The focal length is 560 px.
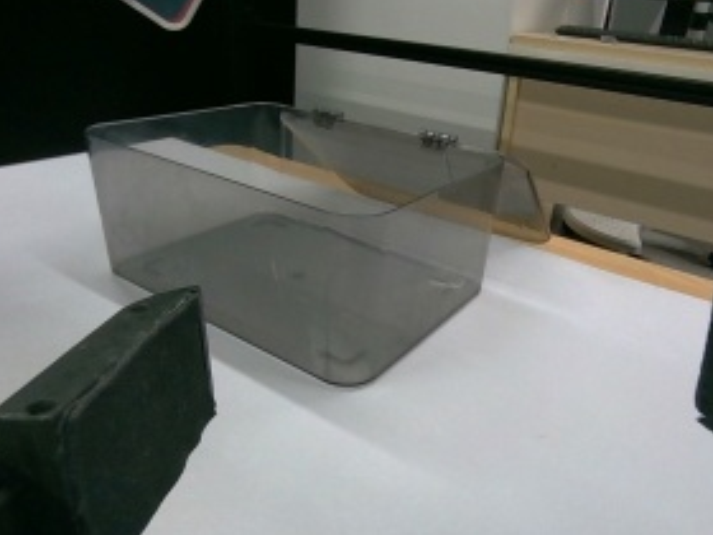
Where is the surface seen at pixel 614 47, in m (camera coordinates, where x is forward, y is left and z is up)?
(1.282, -0.623, 0.531)

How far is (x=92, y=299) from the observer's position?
0.369 m

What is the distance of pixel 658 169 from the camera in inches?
51.84

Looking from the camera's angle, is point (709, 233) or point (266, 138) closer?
point (266, 138)

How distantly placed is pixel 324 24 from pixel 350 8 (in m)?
0.108

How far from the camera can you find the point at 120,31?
104.9 cm

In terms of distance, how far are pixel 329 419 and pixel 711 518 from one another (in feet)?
0.577

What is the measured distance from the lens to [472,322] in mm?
358

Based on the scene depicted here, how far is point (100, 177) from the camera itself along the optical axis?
1.190 feet

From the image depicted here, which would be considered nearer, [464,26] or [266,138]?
[266,138]

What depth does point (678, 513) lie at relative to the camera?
22.3 cm

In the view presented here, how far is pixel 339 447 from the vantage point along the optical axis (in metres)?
0.256

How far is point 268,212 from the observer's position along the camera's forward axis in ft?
0.902

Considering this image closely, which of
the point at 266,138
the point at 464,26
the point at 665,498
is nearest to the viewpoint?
the point at 665,498

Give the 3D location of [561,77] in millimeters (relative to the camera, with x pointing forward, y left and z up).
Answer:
(1080, -413, 381)

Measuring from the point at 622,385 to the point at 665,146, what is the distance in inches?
47.63

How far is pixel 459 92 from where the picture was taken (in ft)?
5.060

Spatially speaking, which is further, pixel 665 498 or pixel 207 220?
pixel 207 220

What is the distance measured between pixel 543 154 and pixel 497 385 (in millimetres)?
1325

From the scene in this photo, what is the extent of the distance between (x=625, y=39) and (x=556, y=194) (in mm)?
452

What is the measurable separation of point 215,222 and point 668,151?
1317mm

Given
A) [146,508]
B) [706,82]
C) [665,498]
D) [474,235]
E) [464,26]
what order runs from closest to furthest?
[146,508] < [665,498] < [474,235] < [706,82] < [464,26]

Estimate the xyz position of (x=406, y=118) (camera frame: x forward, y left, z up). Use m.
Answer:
(1.682, -0.155, 0.453)
